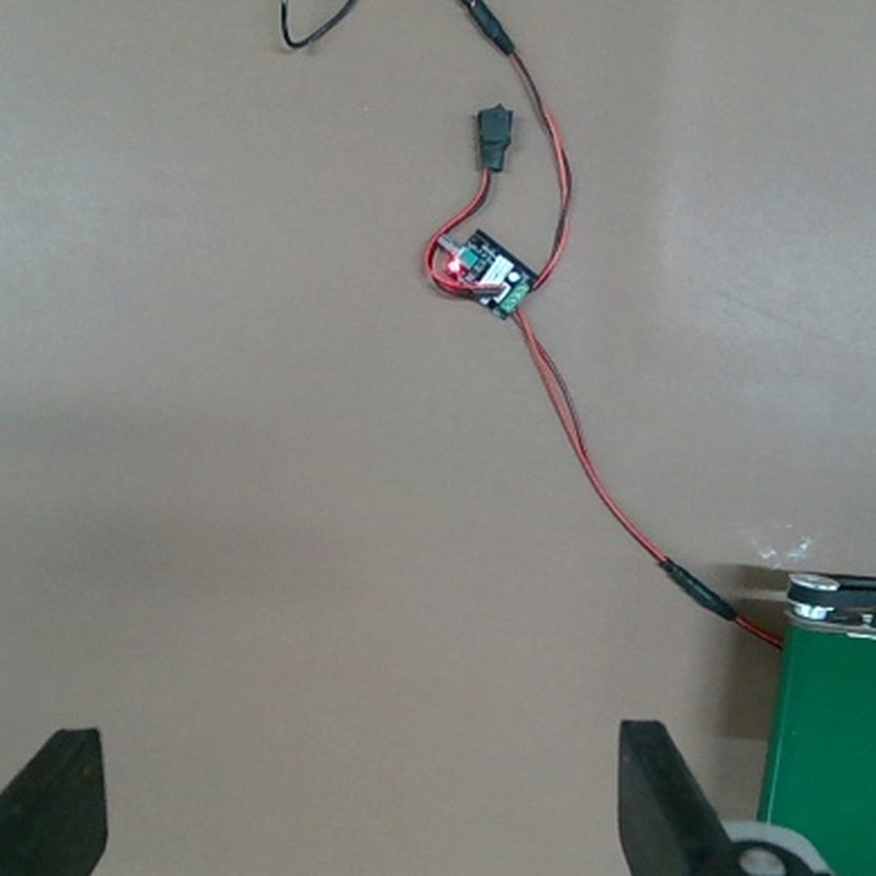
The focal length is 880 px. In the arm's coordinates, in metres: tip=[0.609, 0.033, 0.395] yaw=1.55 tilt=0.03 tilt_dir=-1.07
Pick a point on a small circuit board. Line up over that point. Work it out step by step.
Small circuit board: at (485, 273)
Spot straight below the gripper: (422, 448)
Offset right in the picture ≈ 0.041 m
Offset up in the picture ≈ 0.110 m
Picture right, in the arm's axes = (cos(yaw), sin(yaw)) = (cos(1.55), sin(1.55)) = (0.021, 1.000)
Picture up, in the arm's axes = (-sin(yaw), cos(yaw)) = (-1.000, 0.021)
Move = offset right * picture right + offset up * picture up = 0.041 * (0.021, 1.000) + 0.110 * (-1.000, 0.021) = (-0.109, 0.043) m
Goal = tip + move = (0.609, 0.033) + (-0.109, 0.043) = (0.500, 0.076) m
Distance to move = sqrt((-0.109)^2 + 0.043^2) = 0.117 m
Lined up before the move (within 0.02 m)? 0.117 >= 0.02, so no
